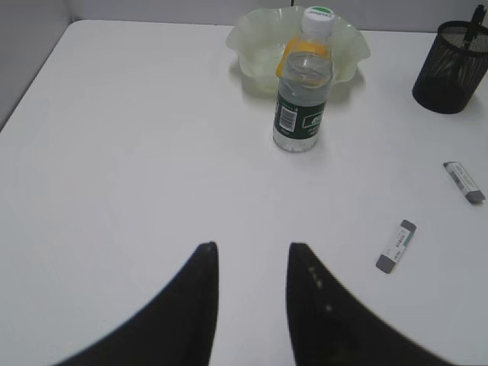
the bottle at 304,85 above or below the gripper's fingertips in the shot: Above.
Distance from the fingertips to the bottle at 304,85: 0.318 metres.
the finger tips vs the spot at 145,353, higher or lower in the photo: Higher.
